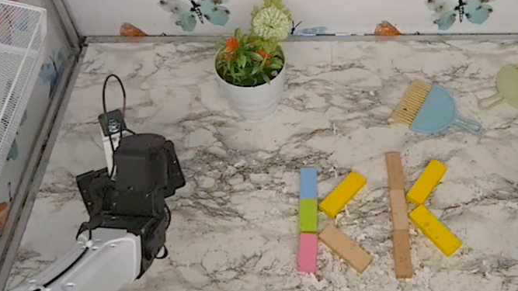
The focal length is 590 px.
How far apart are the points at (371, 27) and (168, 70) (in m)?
0.437
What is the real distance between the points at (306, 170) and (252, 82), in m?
0.187
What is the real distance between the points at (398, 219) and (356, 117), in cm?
22.7
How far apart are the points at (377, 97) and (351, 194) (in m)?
0.228
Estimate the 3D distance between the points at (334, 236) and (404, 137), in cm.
23.8
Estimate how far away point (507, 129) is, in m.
1.091
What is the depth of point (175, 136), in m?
1.078
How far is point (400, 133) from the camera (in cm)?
108.1
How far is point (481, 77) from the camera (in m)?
1.172
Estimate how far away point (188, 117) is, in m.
1.099
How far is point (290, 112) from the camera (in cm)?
111.6
